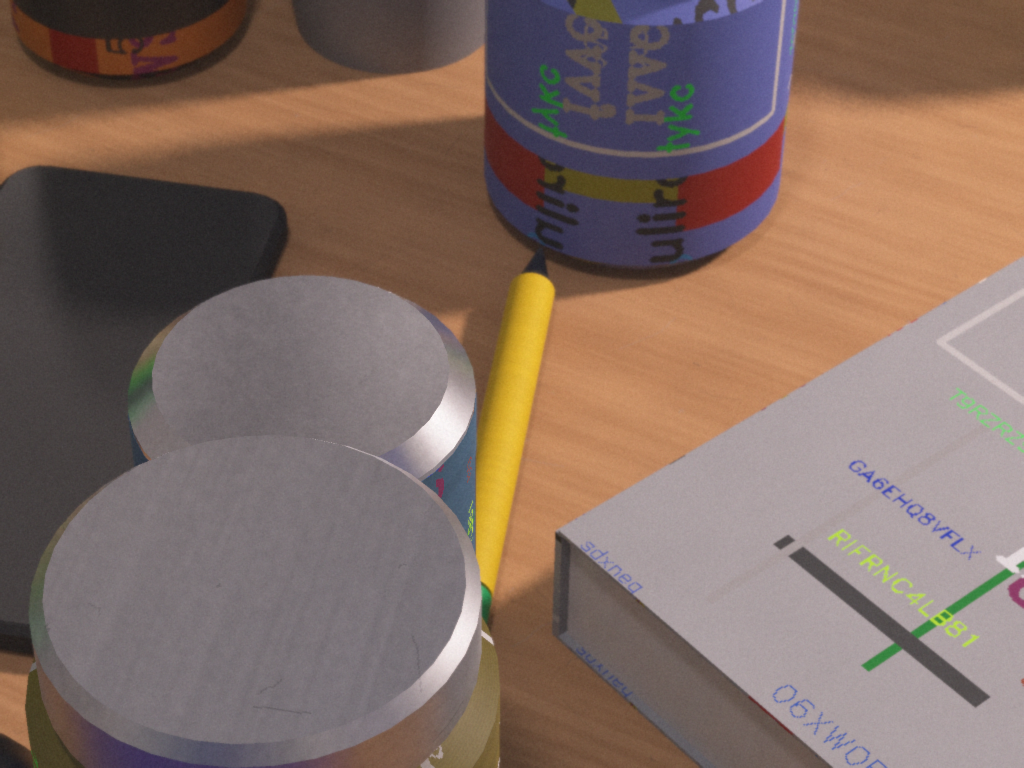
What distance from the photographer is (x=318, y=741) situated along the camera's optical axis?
1.011 feet

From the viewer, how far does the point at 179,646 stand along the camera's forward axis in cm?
31.8

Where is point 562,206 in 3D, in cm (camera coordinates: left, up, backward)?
(-1.2, 4.2, -59.8)

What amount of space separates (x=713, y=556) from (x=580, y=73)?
0.129 meters

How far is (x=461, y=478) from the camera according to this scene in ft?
1.262

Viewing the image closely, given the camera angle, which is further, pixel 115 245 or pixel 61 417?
pixel 115 245

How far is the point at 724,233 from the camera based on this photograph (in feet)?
1.986

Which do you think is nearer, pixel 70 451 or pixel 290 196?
pixel 70 451

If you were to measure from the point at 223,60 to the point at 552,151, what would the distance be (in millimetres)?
126

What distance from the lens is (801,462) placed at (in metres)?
0.518

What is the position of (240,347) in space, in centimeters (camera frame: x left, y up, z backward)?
(4.2, 0.6, -38.7)

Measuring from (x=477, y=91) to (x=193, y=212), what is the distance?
0.093 m

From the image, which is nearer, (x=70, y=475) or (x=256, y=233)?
(x=70, y=475)

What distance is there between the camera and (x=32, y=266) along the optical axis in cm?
59.7

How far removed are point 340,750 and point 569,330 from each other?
0.294 metres

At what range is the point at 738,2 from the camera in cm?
56.2

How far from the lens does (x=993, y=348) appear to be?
0.544 meters
